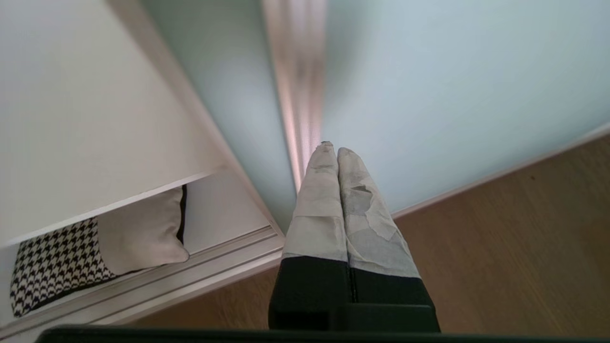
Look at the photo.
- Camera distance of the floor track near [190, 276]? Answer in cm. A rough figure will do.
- 84 cm.
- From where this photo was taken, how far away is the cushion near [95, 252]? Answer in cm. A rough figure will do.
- 71 cm.
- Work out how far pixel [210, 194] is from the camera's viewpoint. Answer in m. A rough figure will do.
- 0.90 m.
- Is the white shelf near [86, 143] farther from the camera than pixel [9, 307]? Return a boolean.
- False
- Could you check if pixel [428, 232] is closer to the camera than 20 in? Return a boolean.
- False
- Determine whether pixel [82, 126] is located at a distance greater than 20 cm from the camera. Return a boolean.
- True
